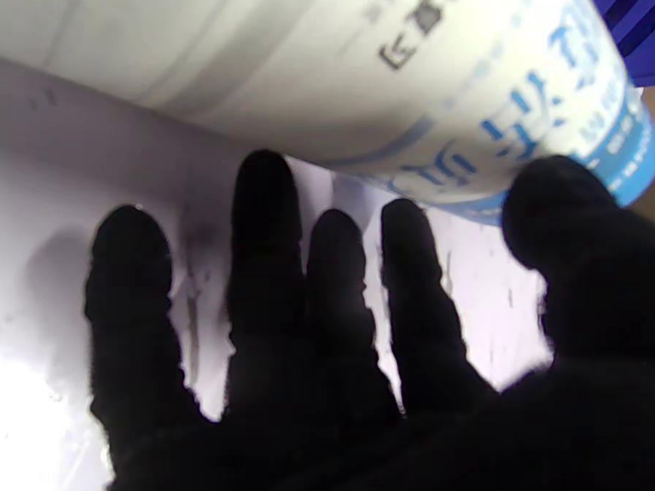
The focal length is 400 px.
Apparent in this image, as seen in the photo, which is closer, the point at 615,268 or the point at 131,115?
the point at 615,268

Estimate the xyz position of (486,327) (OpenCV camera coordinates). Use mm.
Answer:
(105, 54, 260)

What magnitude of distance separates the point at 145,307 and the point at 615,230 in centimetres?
9.2

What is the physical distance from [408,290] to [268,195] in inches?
1.96

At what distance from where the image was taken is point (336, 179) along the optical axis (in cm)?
15.5

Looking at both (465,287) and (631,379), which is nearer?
(631,379)

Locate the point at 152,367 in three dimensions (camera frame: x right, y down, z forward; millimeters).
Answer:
(-36, 25, 81)

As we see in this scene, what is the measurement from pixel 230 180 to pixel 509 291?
9.05 inches

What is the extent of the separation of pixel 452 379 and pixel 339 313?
0.034 metres

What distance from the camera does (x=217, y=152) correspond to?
4.95 inches

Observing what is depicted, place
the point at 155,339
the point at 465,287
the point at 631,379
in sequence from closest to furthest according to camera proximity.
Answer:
the point at 631,379 < the point at 155,339 < the point at 465,287

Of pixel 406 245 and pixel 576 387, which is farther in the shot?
pixel 406 245

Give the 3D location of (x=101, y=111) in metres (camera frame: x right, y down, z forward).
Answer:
(-0.059, -0.035, 0.104)

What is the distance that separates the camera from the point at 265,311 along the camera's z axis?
0.092m

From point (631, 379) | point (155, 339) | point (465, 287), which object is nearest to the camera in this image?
point (631, 379)

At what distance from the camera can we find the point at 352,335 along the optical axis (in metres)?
0.103

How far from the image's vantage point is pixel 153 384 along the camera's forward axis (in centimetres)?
7.9

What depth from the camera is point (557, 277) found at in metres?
0.067

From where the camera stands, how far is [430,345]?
110 millimetres

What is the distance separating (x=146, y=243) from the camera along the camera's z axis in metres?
0.092

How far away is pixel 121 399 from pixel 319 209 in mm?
94

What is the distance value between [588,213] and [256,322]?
2.74 inches

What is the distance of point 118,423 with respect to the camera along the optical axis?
74mm
